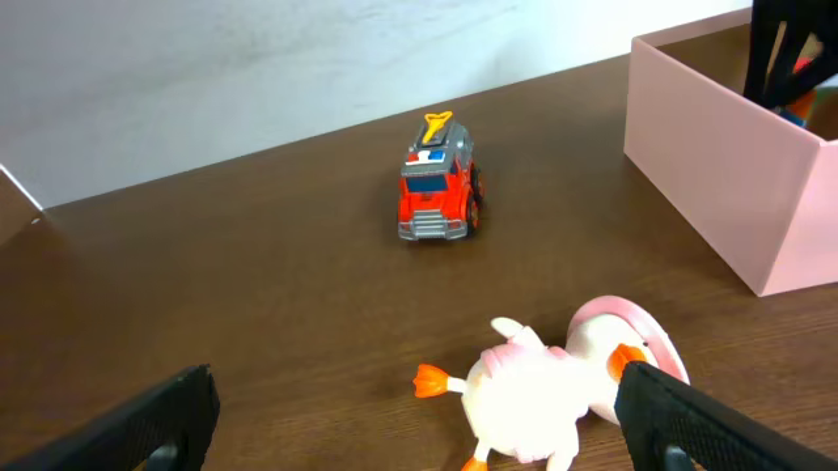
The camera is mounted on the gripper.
Input: If two balls were rolled at equal speed straight from the camera, one to the red toy fire truck and one to the pink-and-white duck toy, which object would be hit later, the pink-and-white duck toy or the red toy fire truck?
Output: The red toy fire truck.
Input: If someone wrongly assumed the red toy fire truck and the pink-and-white duck toy were equally far from the camera, would they overestimate or underestimate how big the red toy fire truck is compared with the pink-and-white duck toy?
Output: Underestimate.
